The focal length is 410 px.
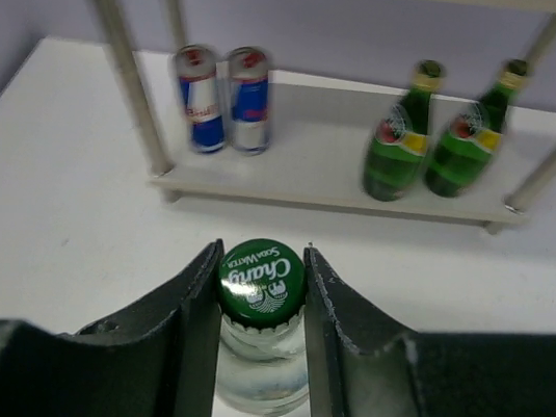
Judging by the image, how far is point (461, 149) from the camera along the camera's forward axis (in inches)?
17.48

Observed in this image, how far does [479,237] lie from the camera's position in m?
0.560

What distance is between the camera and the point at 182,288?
0.101 metres

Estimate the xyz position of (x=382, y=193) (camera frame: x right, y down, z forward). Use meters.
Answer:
(0.128, -0.018, 0.494)

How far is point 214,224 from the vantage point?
0.563 m

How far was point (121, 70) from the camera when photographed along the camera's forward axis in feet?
1.245

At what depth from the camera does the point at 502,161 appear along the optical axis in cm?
55.2

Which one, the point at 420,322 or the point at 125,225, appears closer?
the point at 420,322

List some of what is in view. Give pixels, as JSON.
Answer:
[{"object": "clear chang soda water bottle", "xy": [259, 356]}]

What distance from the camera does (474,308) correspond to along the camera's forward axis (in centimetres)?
50.8

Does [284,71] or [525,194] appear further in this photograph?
[284,71]

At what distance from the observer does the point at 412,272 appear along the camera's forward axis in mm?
532

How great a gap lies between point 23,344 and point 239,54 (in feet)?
1.491

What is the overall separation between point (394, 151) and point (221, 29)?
1.321 ft

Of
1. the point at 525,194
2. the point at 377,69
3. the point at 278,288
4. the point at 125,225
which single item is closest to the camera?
the point at 278,288

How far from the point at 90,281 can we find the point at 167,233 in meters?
0.112

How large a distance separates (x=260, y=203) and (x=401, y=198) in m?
0.194

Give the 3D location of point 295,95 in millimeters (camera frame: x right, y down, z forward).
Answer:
(27, -169, 606)
